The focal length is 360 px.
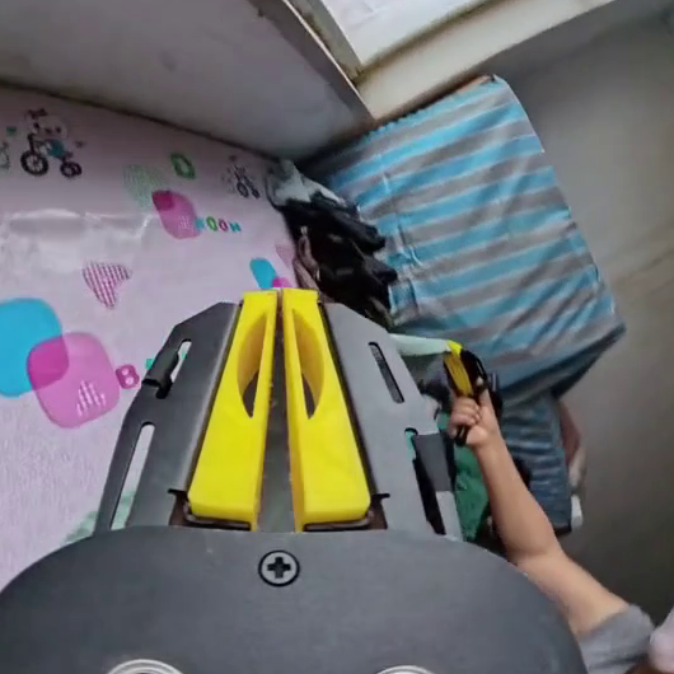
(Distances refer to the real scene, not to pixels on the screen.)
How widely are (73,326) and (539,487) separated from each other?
6.692 feet

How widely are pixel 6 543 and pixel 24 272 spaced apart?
1.257 ft

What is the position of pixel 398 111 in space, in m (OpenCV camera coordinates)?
(0.307, -0.962, 1.374)

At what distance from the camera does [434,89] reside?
1299 millimetres

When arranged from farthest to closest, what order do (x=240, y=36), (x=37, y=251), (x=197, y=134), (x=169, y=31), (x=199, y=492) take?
(x=197, y=134) > (x=240, y=36) > (x=169, y=31) > (x=37, y=251) > (x=199, y=492)

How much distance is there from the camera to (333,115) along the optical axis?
4.033ft

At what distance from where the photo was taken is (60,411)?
39.3 cm

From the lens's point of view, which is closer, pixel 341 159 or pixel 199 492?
pixel 199 492

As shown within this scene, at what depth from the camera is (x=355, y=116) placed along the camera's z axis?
130.7 cm

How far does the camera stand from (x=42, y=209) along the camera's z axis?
436mm

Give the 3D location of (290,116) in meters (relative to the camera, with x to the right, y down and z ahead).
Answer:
(-0.139, -0.778, 1.114)

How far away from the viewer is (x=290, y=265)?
1198 millimetres

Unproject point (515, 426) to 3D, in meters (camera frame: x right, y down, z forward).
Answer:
(0.863, 0.433, 1.618)

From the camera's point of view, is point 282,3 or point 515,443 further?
point 515,443

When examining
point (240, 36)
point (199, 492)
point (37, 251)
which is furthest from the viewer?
point (240, 36)

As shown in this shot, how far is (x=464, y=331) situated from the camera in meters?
1.454

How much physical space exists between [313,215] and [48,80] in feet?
2.952

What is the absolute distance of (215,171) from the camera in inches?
38.21

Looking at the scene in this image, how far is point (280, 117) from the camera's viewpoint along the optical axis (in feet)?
3.584

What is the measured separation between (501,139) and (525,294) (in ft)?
2.052

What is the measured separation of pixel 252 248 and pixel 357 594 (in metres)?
1.036

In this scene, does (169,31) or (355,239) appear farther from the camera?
(355,239)

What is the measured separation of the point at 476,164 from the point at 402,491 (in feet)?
5.029
